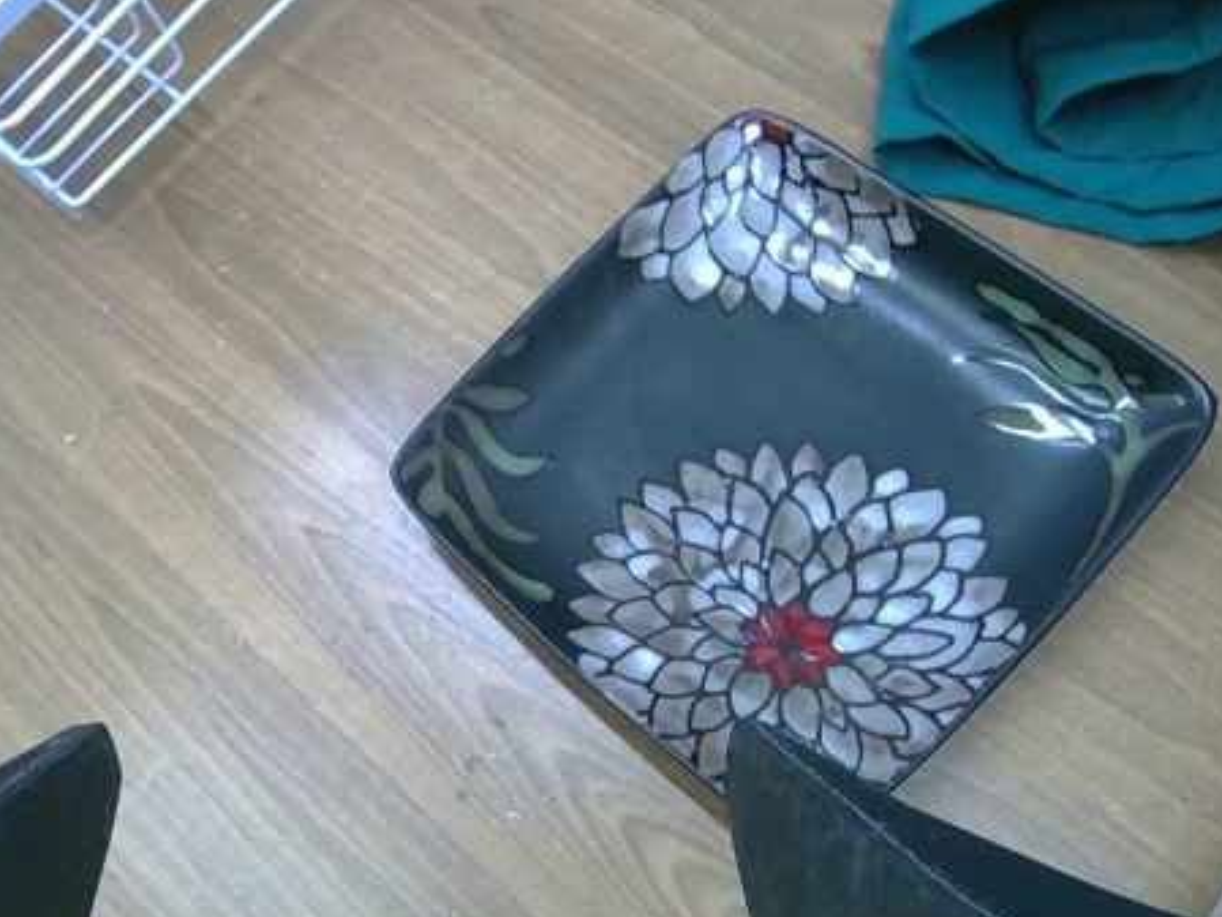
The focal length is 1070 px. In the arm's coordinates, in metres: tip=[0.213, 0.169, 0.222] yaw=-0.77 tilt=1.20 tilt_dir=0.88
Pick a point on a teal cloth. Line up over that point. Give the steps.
Teal cloth: at (1114, 91)
Spot straight below the gripper: (567, 869)
Gap right in the image ≈ 0.200 m
Gap up in the image ≈ 0.252 m
Image right, in the arm's axes = (cos(yaw), sin(yaw)) = (cos(-0.77), sin(-0.77)) = (0.718, -0.696)
Image up, in the arm's axes = (-sin(yaw), cos(yaw)) = (0.696, 0.718)
Move = gap right × image right + gap up × image up = 0.200 × (0.718, -0.696) + 0.252 × (0.696, 0.718) = (0.319, 0.042) m
Target = tip + move = (0.213, 0.169) + (0.319, 0.042) = (0.532, 0.211) m
Length of the move = √(0.319² + 0.042²) = 0.322 m
Lined up to begin with (within 0.02 m)? 0.322 ≥ 0.02, so no
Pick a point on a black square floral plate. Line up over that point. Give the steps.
Black square floral plate: at (798, 458)
Spot straight below the gripper: (567, 869)
Gap right in the image ≈ 0.083 m
Gap up in the image ≈ 0.131 m
Image right, in the arm's axes = (cos(yaw), sin(yaw)) = (cos(-0.77), sin(-0.77)) = (0.718, -0.696)
Image up, in the arm's axes = (-sin(yaw), cos(yaw)) = (0.696, 0.718)
Move = gap right × image right + gap up × image up = 0.083 × (0.718, -0.696) + 0.131 × (0.696, 0.718) = (0.151, 0.036) m
Target = tip + move = (0.213, 0.169) + (0.151, 0.036) = (0.364, 0.205) m
Length of the move = √(0.151² + 0.036²) = 0.155 m
Lined up to begin with (within 0.02 m)? 0.155 ≥ 0.02, so no
